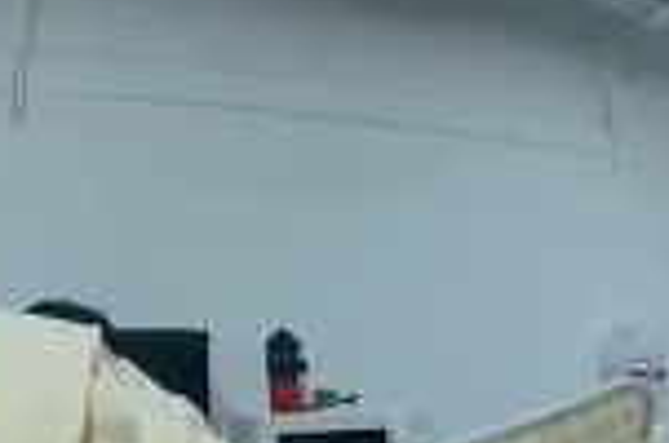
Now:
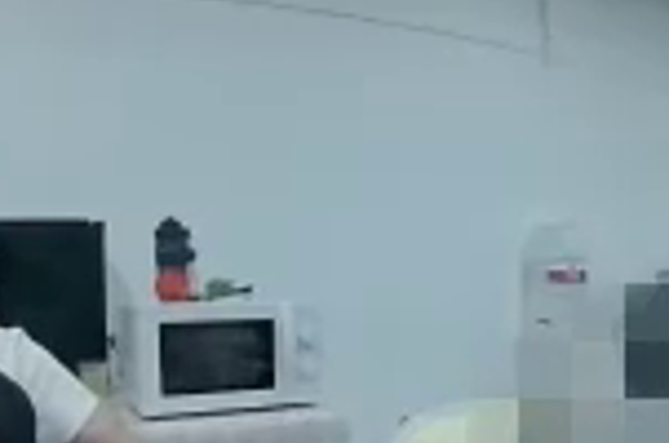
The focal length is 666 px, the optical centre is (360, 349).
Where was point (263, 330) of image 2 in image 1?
[376, 440]
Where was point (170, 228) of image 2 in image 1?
[282, 339]
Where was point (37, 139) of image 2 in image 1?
[134, 249]
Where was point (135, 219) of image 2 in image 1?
[242, 329]
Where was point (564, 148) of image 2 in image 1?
[635, 248]
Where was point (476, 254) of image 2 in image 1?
[555, 356]
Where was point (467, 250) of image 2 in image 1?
[547, 352]
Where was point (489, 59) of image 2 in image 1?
[560, 165]
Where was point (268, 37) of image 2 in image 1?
[352, 151]
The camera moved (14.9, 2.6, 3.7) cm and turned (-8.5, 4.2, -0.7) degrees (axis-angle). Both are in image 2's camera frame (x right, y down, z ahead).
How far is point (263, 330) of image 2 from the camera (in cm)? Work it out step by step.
Match in image 1: (376, 440)
Lens distortion: small
Corrected for the turn = (376, 440) rotated by (8.5, -4.2, 0.7) degrees = (327, 341)
Parallax in x = 327 − 263 = 64 px
Pixels from centre = 327 − 360 = -33 px
Depth = (focal length × move right − pixels from centre × move ahead) ÷ parallax = (666 × 14.9 − (-33) × 3.7) ÷ 64 = (9923.4 − (-122.1)) ÷ 64 = 10045.5 ÷ 64 = 157.0 cm
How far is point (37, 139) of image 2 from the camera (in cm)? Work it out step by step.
Match in image 1: (134, 249)
Lens distortion: too large to triangulate
Depth ≈ 214.8 cm
